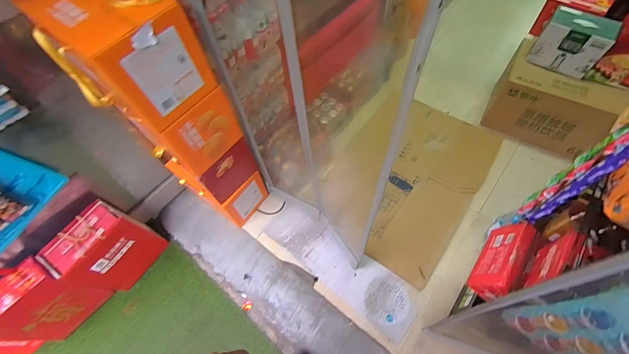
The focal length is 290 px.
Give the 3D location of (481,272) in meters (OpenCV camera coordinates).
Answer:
(0.577, 0.329, 1.017)

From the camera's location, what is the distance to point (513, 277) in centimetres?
90.5

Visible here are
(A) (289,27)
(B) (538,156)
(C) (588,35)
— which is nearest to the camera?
(A) (289,27)

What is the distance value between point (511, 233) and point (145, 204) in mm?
1711

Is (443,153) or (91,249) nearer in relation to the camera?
(91,249)

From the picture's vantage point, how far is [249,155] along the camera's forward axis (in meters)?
1.287

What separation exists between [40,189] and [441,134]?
2.003 meters

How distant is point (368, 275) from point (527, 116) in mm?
1268

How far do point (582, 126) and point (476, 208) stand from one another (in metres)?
0.708

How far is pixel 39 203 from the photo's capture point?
45.55 inches

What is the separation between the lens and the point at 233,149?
1184mm

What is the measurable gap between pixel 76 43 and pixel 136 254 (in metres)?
1.099

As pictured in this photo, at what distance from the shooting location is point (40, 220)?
1.318 meters

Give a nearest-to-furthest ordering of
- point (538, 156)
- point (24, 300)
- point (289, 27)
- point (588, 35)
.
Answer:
point (289, 27) → point (24, 300) → point (588, 35) → point (538, 156)

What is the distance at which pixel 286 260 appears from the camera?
4.865ft

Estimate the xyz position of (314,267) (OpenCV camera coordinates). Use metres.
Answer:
(-0.001, 0.447, 1.449)

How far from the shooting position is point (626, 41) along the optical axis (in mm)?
1380

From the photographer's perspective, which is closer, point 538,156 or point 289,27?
point 289,27

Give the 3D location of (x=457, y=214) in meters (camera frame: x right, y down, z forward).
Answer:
(0.750, 0.196, 1.540)

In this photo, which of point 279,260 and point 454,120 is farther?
point 454,120

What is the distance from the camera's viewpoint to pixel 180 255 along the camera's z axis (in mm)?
1638

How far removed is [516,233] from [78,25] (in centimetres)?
140.5

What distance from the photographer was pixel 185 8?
2.682ft
